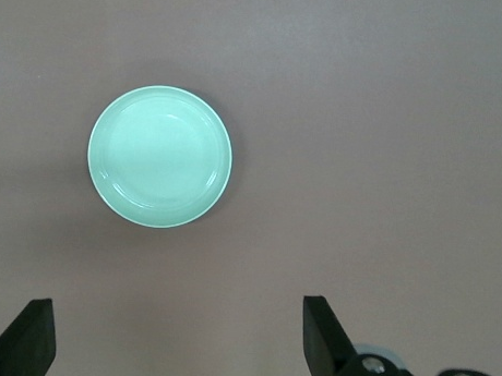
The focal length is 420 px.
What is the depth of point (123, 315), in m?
0.644
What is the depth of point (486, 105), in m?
0.589
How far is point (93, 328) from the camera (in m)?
0.648
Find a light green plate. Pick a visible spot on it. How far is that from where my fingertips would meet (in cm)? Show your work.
Where the fingertips would meet: pixel (178, 304), depth ≈ 16.4 cm
Light green plate: pixel (158, 148), depth ≈ 60.3 cm
Forward = object depth - fingertip depth = 60.3 - 16.4 = 43.9 cm
Right of the fingertips ≈ -5.7 cm
Down from the fingertips ≈ -6.3 cm
Total distance = √(forward² + right² + down²) = √(43.9² + (-5.7)² + (-6.3)²) = 44.7 cm
